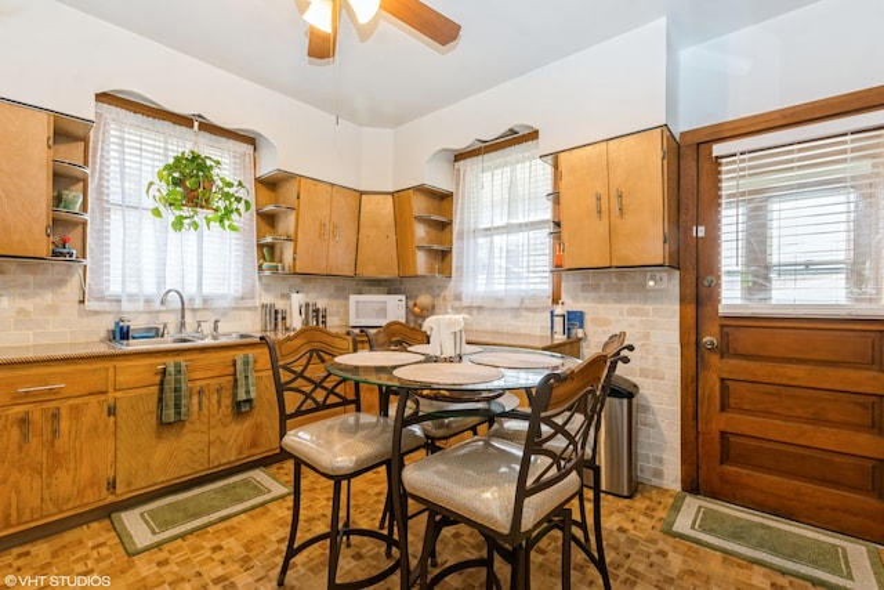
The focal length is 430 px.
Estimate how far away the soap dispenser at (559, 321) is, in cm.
310.7
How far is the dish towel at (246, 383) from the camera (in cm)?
282.2
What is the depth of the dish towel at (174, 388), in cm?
249.4
